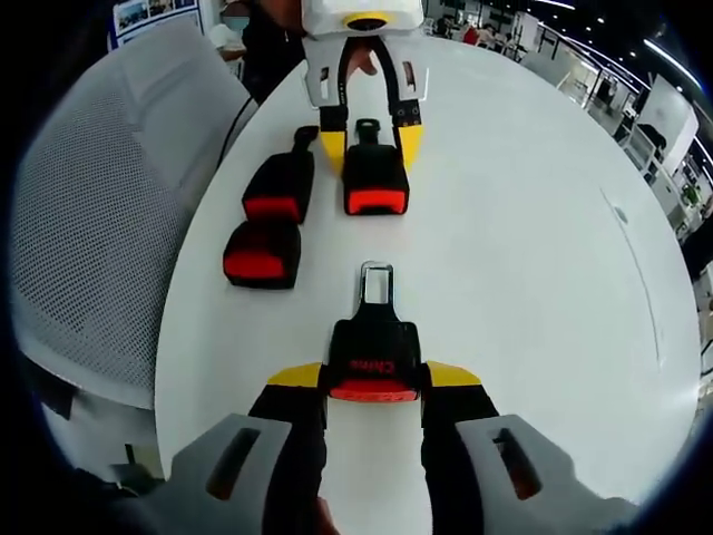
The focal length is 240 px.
Input: Which one is more distant from the lens: the surface at column 467, row 437 or the surface at column 400, row 250?
Output: Between the surface at column 467, row 437 and the surface at column 400, row 250, the object deeper in the scene is the surface at column 400, row 250.
Input: Which one is more distant from the lens: the surface at column 558, row 229 or the surface at column 447, row 331?
Output: Between the surface at column 558, row 229 and the surface at column 447, row 331, the object deeper in the scene is the surface at column 558, row 229.
Input: Which one is more distant from the lens: the surface at column 254, row 172 or the surface at column 364, row 427?
Output: Between the surface at column 254, row 172 and the surface at column 364, row 427, the object deeper in the scene is the surface at column 254, row 172.
Input: I'd like to know the distance between the surface at column 400, row 250 and the surface at column 467, row 437. (in meters)
Output: The Euclidean distance from the surface at column 400, row 250 to the surface at column 467, row 437 measures 0.144 metres.
Input: Now find how far the surface at column 558, row 229 is from the surface at column 523, row 369. (in meters)
Output: Between the surface at column 523, row 369 and the surface at column 558, row 229, the distance is 0.176 metres.
Input: What distance is the surface at column 523, row 369 from the camera at? (in meters)
Output: The surface at column 523, row 369 has a depth from the camera of 0.134 metres.
Input: Roughly how far is the surface at column 447, row 331 from the surface at column 254, row 172 in the actual scene? (in meters)
Output: distance from the surface at column 447, row 331 to the surface at column 254, row 172 is roughly 0.244 metres
